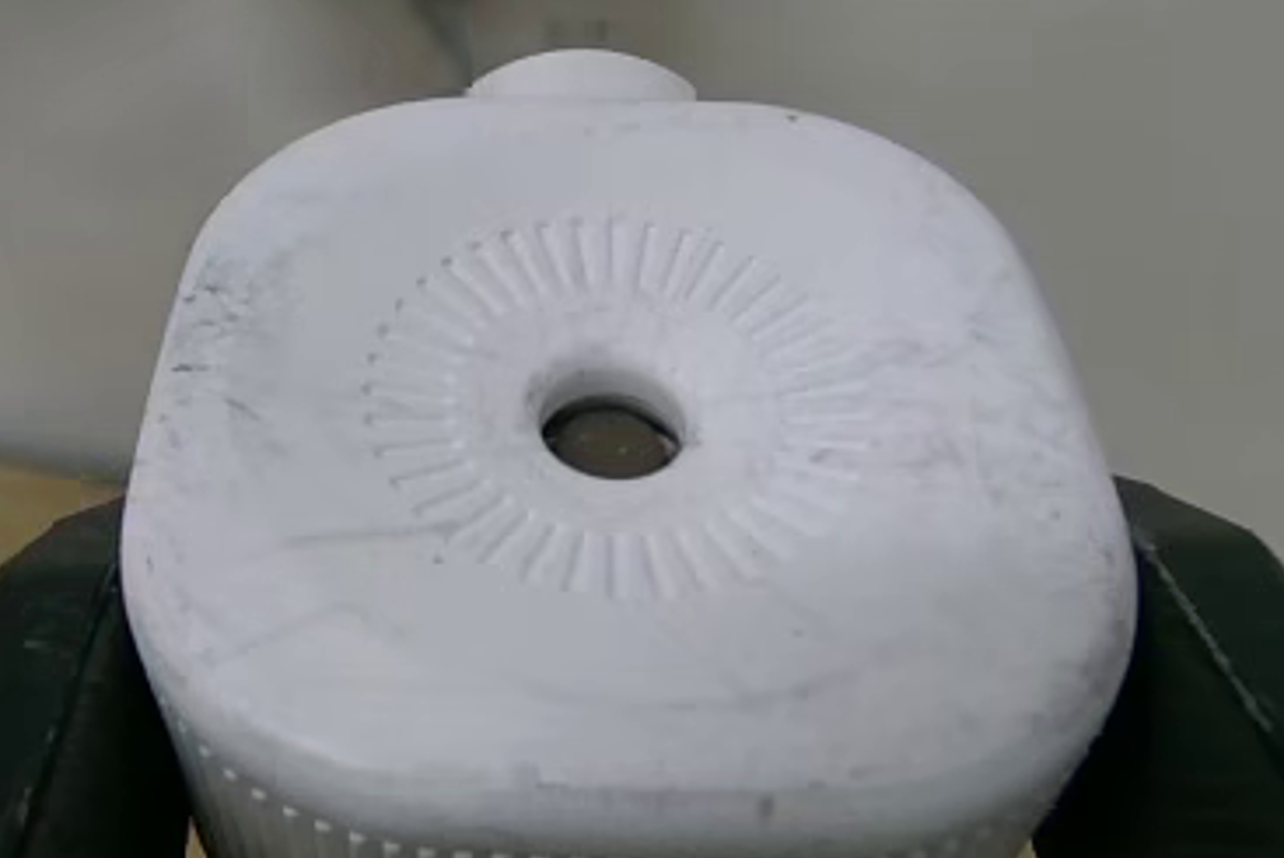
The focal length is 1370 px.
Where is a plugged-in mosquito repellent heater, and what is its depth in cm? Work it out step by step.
Pixel: (631, 576)
Opposite edges: (172, 731), (1085, 415)
Span in the image = sqrt((1085 - 172)**2 + (731 - 415)**2) = 966 px
Actual span ~ 5.4 cm
Depth = focal length * actual span / span in the image = 1370 * 5.4 / 966 = 7.7 cm
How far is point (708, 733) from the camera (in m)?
0.064
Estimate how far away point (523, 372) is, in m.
0.082
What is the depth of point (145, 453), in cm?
7.9
